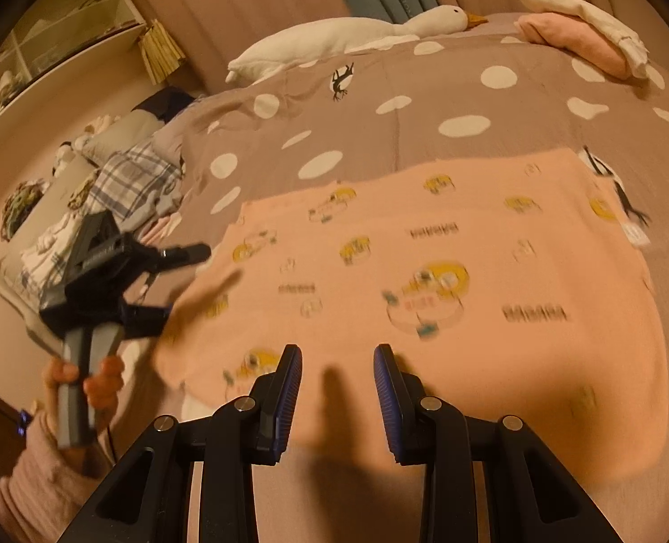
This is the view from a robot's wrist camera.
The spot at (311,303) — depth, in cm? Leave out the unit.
17.8
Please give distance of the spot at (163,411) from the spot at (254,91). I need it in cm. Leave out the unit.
69.3
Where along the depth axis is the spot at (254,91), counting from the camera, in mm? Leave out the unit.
568
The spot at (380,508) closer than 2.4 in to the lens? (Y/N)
N
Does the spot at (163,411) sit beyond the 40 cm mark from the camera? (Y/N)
N
